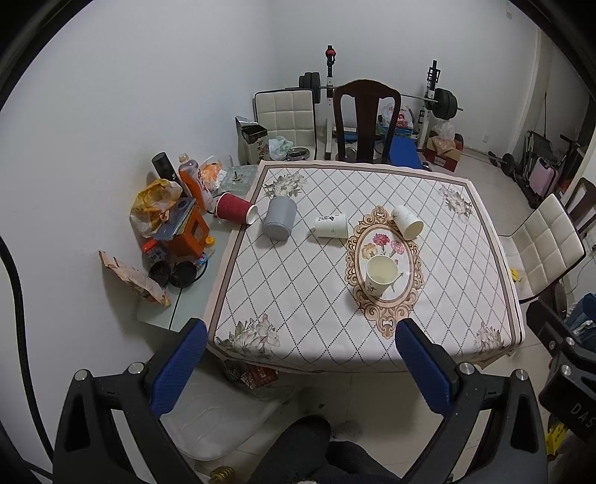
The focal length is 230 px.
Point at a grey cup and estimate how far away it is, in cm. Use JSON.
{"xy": [278, 224], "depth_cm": 59.3}
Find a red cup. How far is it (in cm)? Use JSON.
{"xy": [230, 207], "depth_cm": 65.2}
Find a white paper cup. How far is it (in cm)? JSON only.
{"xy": [410, 226], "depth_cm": 57.1}
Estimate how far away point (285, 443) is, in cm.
53.6
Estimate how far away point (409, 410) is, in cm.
86.7
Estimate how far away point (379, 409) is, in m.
0.901
